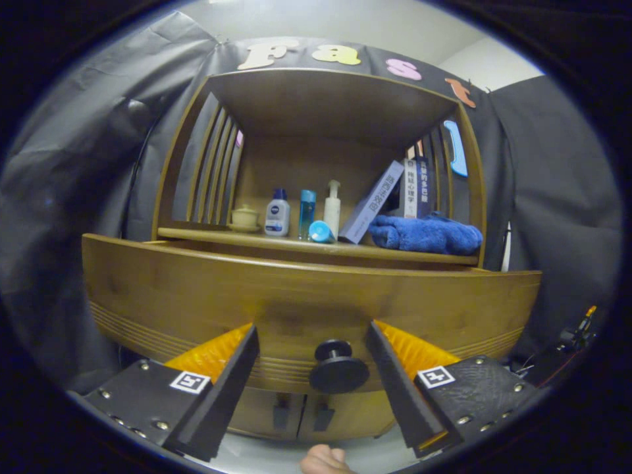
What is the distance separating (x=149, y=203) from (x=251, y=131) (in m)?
0.424

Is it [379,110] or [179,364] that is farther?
[379,110]

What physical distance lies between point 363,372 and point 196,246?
307mm

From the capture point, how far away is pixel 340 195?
0.639 m

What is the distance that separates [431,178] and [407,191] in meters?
0.079

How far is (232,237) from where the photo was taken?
0.927 ft

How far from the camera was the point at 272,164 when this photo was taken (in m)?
0.633

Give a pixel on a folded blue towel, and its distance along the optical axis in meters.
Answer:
[426, 235], 0.291 meters

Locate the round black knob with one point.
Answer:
(337, 366)

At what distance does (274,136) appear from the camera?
2.070 ft

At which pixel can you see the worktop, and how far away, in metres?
[307,246], 0.286 metres

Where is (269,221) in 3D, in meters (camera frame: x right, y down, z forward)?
(-0.119, -0.046, 0.546)

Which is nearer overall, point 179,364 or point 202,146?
point 179,364

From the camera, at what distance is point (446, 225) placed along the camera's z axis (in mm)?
290

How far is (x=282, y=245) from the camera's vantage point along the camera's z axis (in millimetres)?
284

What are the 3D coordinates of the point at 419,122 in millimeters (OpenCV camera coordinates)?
(271, -345, 439)

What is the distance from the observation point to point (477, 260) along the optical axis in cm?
28.5

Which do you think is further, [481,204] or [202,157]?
[202,157]

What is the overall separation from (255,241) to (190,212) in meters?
0.204

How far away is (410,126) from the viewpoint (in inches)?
18.61
